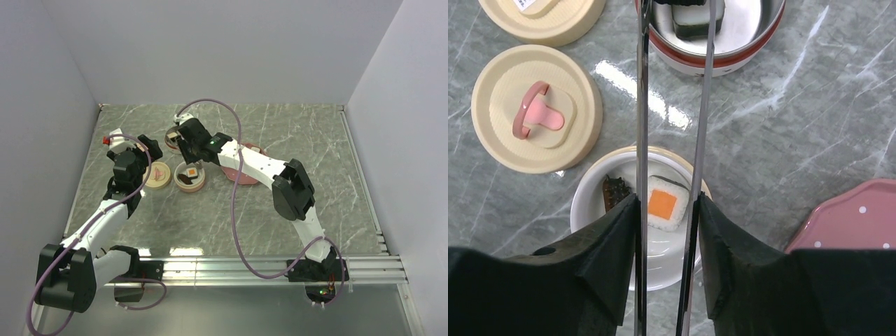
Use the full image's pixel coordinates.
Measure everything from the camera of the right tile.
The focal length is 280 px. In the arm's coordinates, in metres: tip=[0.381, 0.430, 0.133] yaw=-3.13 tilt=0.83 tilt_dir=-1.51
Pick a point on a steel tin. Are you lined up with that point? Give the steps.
Steel tin: pixel (756, 43)
Where the gripper would land if it went straight down: (677, 184)
Error right in the picture: about 0.060 m
Error up in the picture: about 0.108 m
Picture right, in the arm's axes = (cos(yaw), sin(yaw)) = (cos(-3.13), sin(-3.13)) = (-1.000, -0.012)
Picture up, in the arm's axes = (-sin(yaw), cos(yaw)) = (0.012, -1.000)
Move = error right * picture right + error up * picture up = 0.060 * (-1.000, -0.012) + 0.108 * (0.012, -1.000) = (-0.059, -0.109) m
New position = tip + move = (0.381, 0.430) + (-0.059, -0.109) = (0.322, 0.321) m
Distance to move = sqrt((-0.059)^2 + (-0.109)^2) = 0.124 m
Lined up (within 0.02 m)? 0.124 >= 0.02, so no
